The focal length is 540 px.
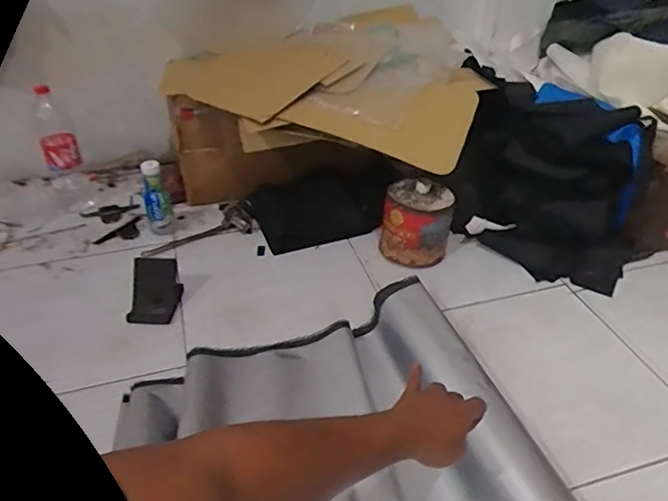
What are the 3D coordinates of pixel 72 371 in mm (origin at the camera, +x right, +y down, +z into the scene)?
(-449, 208, 921)

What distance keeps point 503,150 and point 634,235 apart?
338 millimetres

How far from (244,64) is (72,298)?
62.0cm

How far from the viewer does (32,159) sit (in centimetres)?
123.4

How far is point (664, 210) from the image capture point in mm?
1121

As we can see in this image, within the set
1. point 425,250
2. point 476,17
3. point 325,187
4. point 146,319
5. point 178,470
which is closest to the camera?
point 178,470

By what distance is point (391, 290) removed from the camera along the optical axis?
1.00 metres

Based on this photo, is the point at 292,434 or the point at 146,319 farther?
the point at 146,319

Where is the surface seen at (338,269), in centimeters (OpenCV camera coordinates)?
(1.0, 4.1, 114.8)

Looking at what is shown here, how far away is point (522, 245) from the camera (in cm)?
120.1

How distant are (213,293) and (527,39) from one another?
1195 mm

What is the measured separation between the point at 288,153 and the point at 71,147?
47.0 centimetres

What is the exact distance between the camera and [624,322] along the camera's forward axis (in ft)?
3.47

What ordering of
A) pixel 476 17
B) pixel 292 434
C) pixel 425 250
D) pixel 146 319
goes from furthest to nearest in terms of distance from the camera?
pixel 476 17, pixel 425 250, pixel 146 319, pixel 292 434

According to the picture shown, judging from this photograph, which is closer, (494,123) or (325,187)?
(494,123)

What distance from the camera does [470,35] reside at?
1.56 metres

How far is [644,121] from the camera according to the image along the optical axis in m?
1.13

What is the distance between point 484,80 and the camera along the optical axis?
4.170ft

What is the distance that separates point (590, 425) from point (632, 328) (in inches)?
11.37

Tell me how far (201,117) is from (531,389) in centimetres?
86.0

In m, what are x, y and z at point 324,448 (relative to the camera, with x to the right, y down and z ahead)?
(-0.008, 0.168, 0.455)

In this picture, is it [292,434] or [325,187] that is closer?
[292,434]

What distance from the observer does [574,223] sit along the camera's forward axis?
118.7 centimetres
